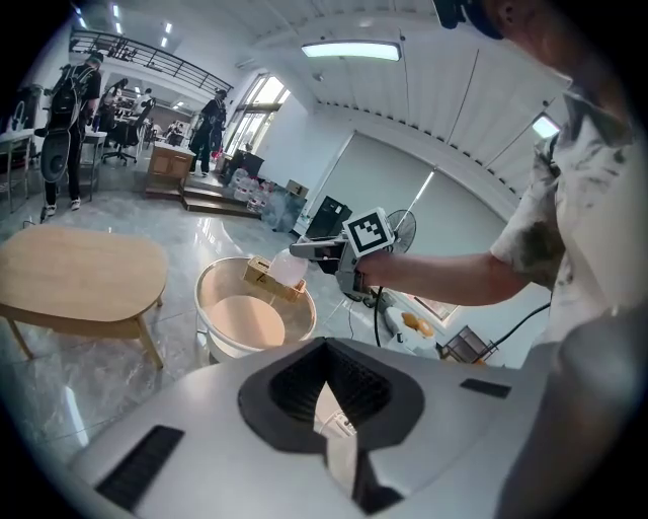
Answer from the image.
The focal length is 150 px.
[request] what is distance of the spot at (394, 327) to the camera
[reply] 6 feet
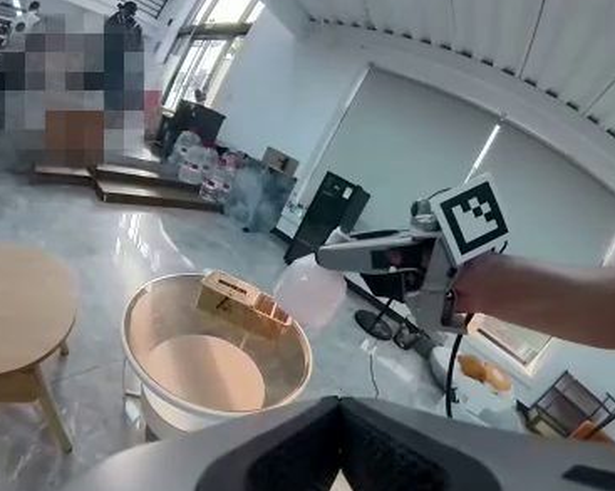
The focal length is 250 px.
[request] what is distance of the spot at (233, 69) to the camera
[reply] 13 feet
